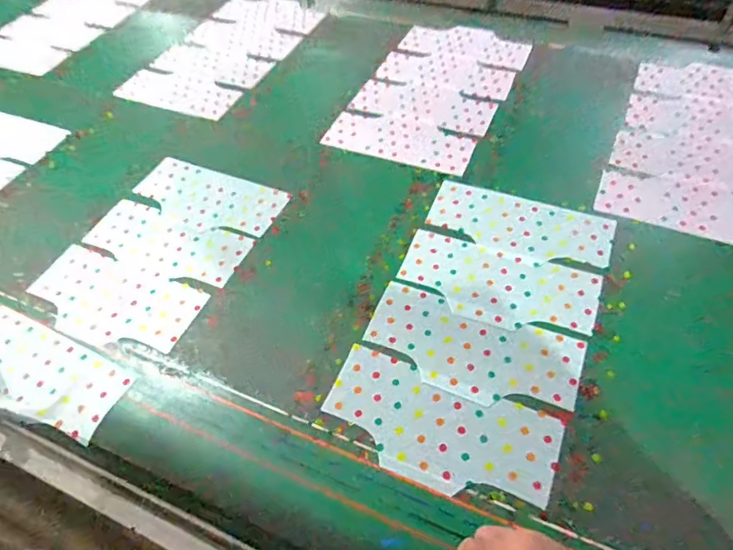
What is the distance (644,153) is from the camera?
879mm

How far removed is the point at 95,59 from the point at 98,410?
100.2cm

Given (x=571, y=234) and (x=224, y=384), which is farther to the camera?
(x=571, y=234)

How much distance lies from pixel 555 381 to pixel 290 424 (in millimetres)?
344

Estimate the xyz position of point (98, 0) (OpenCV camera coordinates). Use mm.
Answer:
(-813, -834, 1514)

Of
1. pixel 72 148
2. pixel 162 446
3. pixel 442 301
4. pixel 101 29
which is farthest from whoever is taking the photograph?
pixel 101 29

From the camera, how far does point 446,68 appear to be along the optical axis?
3.656 feet

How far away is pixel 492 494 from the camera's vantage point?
22.03 inches

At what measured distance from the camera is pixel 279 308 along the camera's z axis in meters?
0.744

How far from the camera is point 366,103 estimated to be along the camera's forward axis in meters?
1.044

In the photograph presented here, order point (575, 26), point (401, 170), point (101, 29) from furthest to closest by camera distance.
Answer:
point (101, 29)
point (575, 26)
point (401, 170)

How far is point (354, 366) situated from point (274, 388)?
11.2 centimetres

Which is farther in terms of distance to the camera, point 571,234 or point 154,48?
point 154,48

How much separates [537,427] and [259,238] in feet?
1.695

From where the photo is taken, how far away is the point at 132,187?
0.940 metres

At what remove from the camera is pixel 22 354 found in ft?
2.433

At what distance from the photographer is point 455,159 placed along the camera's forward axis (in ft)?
2.995

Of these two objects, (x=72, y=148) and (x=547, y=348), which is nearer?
(x=547, y=348)

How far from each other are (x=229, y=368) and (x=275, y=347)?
0.220 ft

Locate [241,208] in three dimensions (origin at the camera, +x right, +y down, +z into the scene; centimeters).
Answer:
(-22.1, -11.9, 88.0)

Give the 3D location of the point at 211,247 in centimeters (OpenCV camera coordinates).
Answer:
(-25.8, -4.6, 83.2)

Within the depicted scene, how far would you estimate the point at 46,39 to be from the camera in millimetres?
1372

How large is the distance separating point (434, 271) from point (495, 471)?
30.1 cm
